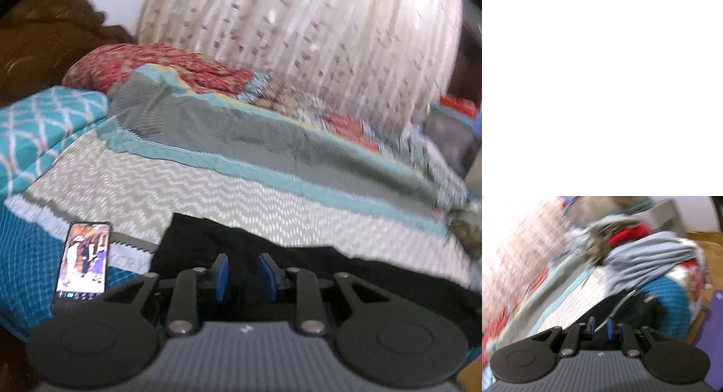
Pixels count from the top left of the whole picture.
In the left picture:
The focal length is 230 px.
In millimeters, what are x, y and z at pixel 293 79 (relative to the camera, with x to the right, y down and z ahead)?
(278, -752, 1146)

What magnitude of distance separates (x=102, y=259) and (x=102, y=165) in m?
0.281

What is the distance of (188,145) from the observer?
0.599 m

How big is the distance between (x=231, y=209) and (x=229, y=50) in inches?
43.97

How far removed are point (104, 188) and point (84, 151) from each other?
0.579ft

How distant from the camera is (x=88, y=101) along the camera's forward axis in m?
0.484

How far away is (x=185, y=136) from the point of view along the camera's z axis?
0.621 m

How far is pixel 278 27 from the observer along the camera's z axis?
0.960 meters

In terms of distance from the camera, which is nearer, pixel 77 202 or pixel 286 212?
pixel 77 202

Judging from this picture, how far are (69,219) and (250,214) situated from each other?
32.5 cm

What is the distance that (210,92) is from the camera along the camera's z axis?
30.95 inches

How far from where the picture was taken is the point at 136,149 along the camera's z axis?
52.6 cm

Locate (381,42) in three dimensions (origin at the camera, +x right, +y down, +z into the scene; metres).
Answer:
(0.821, -1.010, 0.902)

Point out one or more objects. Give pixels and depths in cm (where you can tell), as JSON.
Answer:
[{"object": "bedspread", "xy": [157, 187], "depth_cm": 41.2}, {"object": "phone", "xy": [83, 259], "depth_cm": 23.4}, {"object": "black pants", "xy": [211, 241]}]

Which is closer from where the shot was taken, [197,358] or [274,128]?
[197,358]

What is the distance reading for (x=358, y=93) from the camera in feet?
3.772

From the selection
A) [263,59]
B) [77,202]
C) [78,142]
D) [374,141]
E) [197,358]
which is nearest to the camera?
[197,358]

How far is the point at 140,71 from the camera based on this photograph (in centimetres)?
60.6
